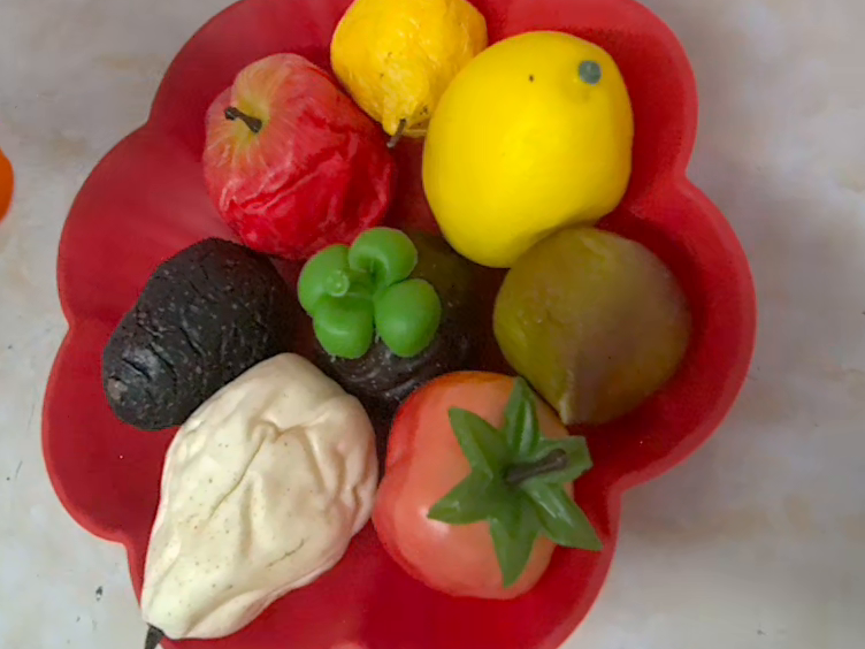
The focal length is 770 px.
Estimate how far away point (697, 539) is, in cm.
24.0
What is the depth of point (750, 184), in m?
0.267
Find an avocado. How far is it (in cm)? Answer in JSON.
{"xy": [215, 312], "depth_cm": 27.1}
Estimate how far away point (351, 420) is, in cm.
24.6
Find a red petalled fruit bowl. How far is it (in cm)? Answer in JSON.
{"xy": [445, 642], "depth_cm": 21.8}
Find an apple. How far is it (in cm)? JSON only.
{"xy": [299, 168], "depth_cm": 27.4}
